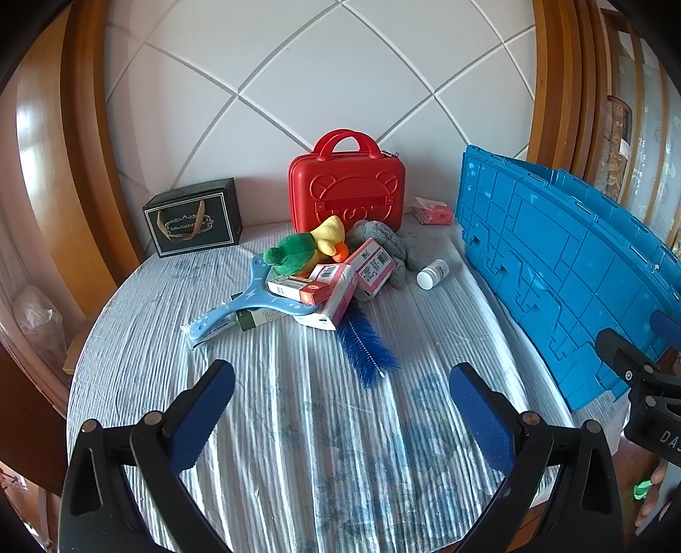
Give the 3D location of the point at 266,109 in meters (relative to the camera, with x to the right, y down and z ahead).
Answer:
(-0.189, -0.461, 0.538)

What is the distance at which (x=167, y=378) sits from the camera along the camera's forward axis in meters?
0.357

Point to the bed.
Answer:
(307,426)

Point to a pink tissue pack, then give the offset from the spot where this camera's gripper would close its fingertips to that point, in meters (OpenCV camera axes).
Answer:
(432,213), offset (0.239, -0.226, 0.488)

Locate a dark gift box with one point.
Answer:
(194, 217)

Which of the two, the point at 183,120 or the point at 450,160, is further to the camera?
the point at 450,160

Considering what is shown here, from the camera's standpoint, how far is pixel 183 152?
22.22 inches

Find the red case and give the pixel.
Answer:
[347, 187]

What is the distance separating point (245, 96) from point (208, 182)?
0.261 meters

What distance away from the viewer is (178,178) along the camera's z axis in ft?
2.004

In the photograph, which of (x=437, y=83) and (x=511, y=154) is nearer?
(x=437, y=83)

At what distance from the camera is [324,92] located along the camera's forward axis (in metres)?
0.533

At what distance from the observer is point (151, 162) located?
55.9cm

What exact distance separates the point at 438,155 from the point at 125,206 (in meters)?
1.002

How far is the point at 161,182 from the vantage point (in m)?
0.606

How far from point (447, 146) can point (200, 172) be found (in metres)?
0.708

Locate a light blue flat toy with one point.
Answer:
(256, 294)

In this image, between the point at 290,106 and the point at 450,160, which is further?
the point at 450,160

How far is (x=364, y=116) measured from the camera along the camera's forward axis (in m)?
0.583

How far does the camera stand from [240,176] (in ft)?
2.101

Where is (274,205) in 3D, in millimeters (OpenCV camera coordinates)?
(-188, -238, 709)

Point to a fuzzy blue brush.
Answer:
(366, 345)

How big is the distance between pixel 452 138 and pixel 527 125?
26.7cm
